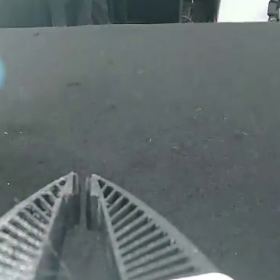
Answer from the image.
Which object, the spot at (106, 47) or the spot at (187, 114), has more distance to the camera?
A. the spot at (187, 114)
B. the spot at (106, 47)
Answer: B
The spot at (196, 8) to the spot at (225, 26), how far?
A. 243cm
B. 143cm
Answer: B
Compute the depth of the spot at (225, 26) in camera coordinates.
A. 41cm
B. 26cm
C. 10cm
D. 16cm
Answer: A
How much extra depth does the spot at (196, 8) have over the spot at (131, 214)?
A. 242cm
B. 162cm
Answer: B
